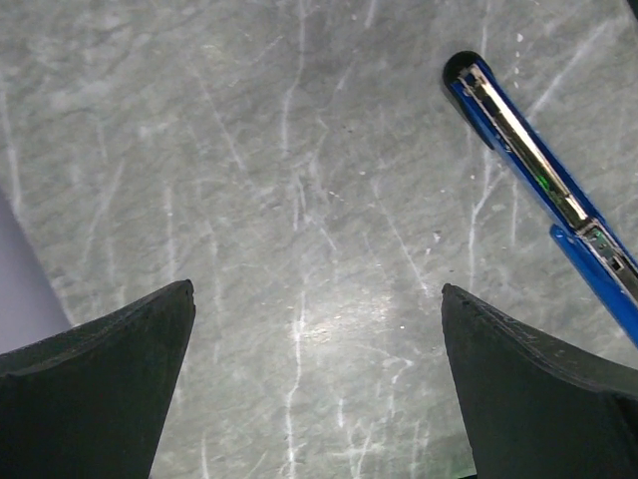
Query: Give me the range from the camera to point [619, 322]. [inches]
Result: ~12.3 inches
Query: 20 inches: is point [436, 321] farther than that from the camera? Write 1 for yes and 0 for no.
Result: 0
Query: How far does the camera sit from point [279, 421], in inches?
Result: ~14.5 inches
Query: Depth reading at point [509, 39], in inches?
Result: ~11.1 inches
Query: Report the depth value at point [242, 318]. [inches]
Result: ~13.8 inches
Query: Who's closer to the camera, point [436, 318] or point [577, 226]?
Result: point [577, 226]
